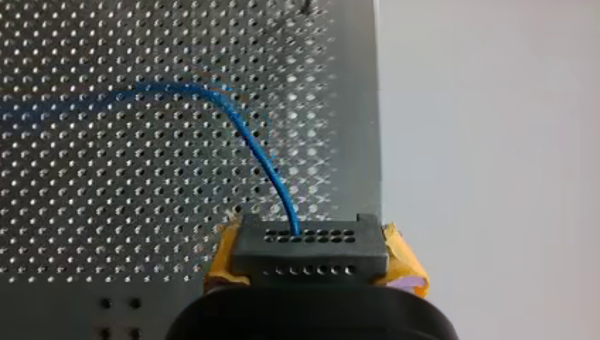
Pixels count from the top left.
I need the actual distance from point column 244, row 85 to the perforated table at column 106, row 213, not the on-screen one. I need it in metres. approx 0.195 m
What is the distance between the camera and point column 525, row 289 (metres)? It's roughly 0.452 m from the lens.
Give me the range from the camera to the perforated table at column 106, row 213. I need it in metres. 0.443 m.
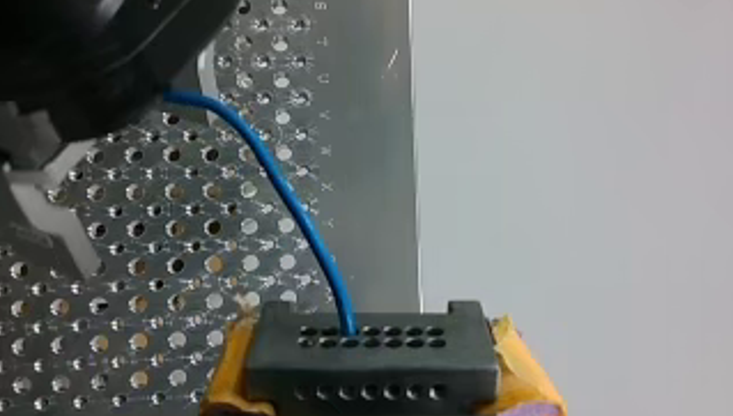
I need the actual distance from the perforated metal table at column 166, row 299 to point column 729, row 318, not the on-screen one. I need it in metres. approx 0.320 m
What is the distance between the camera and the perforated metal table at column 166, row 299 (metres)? It's roughly 0.367 m from the lens.
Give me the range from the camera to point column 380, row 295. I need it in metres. 0.377 m.
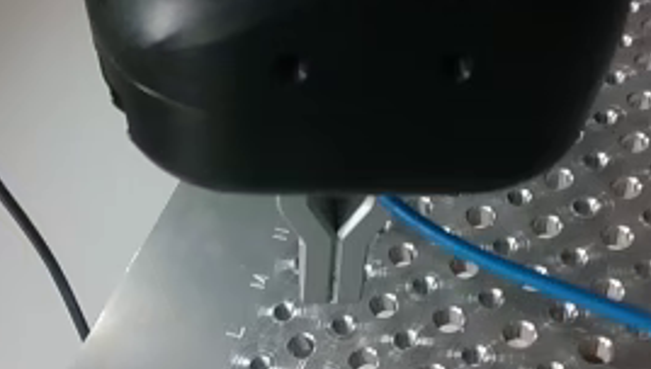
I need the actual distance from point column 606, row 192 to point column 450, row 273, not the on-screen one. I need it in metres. approx 0.056 m
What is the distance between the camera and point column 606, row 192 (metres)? It's roughly 0.240 m from the lens.
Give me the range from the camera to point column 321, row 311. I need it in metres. 0.229 m.
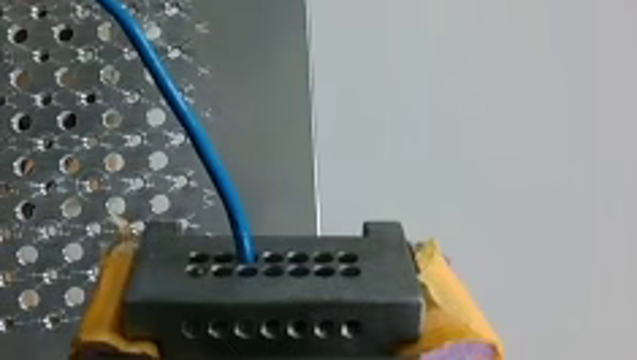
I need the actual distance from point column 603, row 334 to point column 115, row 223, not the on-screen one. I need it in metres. approx 0.242 m
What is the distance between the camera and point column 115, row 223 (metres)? It's roughly 0.365 m from the lens.
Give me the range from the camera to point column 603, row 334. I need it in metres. 0.413 m.
